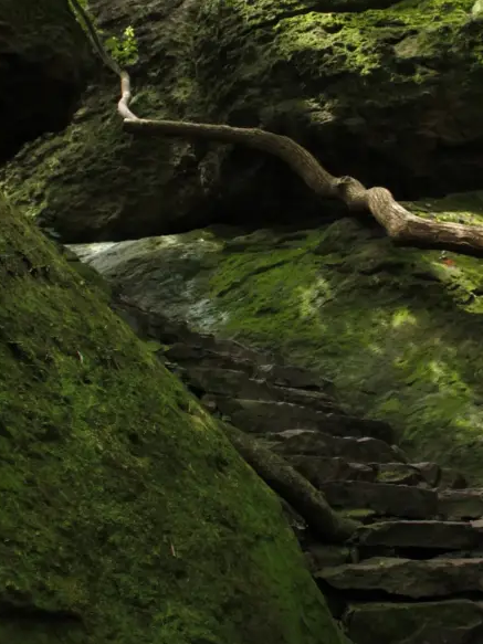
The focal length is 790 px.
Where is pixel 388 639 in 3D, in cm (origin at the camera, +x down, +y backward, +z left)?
(146, -370, -68)

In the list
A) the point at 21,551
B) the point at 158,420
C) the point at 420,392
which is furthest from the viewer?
the point at 420,392

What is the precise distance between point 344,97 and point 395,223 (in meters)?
2.74

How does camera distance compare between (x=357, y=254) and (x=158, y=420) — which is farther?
(x=357, y=254)

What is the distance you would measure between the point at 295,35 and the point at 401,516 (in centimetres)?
748

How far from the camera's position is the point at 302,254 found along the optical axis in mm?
9534

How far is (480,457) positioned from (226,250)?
5.11 meters

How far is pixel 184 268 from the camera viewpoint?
33.7 ft

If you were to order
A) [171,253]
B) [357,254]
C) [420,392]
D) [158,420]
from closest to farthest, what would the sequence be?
[158,420] < [420,392] < [357,254] < [171,253]

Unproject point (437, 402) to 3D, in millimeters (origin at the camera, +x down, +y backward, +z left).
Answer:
(696, -6837, -1692)

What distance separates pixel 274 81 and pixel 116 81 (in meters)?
4.00

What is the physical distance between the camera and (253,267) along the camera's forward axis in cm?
973

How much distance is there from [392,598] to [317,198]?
7.18 m

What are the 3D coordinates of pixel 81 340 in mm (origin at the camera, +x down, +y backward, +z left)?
(72, -3136, 626)

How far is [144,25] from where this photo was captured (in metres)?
13.5

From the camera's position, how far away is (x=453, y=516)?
5.11 meters

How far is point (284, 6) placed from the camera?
10.9 meters

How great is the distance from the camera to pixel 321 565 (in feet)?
13.4

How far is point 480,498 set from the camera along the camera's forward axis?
5.27 meters

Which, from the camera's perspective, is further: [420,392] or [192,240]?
[192,240]

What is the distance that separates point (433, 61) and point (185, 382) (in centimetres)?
596

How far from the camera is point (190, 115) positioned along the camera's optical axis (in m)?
11.8

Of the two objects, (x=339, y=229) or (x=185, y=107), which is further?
(x=185, y=107)
